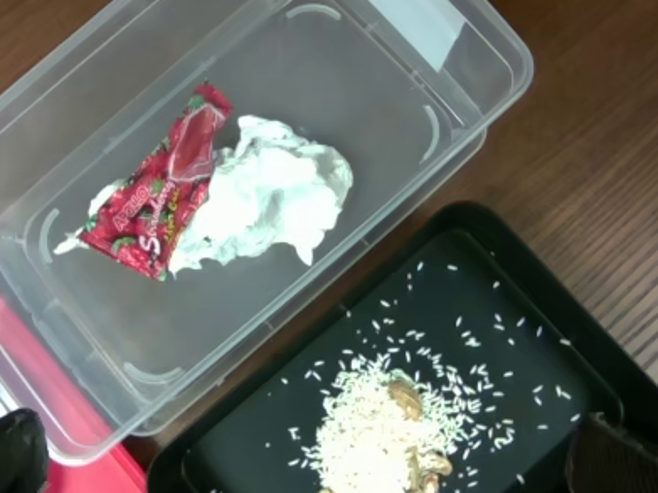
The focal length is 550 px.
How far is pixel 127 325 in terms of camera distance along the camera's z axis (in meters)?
0.366

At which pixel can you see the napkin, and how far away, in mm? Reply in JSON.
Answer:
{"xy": [270, 204], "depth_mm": 355}

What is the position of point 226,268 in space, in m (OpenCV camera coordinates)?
(-0.070, 0.015, 0.370)

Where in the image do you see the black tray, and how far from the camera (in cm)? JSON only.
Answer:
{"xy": [564, 340], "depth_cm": 36.0}

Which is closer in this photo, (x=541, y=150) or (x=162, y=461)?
(x=162, y=461)

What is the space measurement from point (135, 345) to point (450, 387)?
210mm

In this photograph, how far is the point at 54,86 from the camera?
30.2cm

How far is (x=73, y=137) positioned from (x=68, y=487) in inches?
9.20

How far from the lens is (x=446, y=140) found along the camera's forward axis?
14.97 inches

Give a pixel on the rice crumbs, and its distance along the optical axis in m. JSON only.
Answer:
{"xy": [387, 439], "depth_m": 0.351}

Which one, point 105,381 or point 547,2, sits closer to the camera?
point 105,381

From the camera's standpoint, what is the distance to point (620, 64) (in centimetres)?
38.6

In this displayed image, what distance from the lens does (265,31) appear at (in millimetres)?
395

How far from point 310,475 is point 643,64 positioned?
36.0 centimetres

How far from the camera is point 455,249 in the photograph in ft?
1.216

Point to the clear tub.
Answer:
(456, 39)

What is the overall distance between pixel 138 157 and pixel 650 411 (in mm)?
368

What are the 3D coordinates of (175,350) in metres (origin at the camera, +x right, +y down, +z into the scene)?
(-0.103, 0.070, 0.363)

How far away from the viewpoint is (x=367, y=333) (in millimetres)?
363

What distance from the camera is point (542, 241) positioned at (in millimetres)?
370
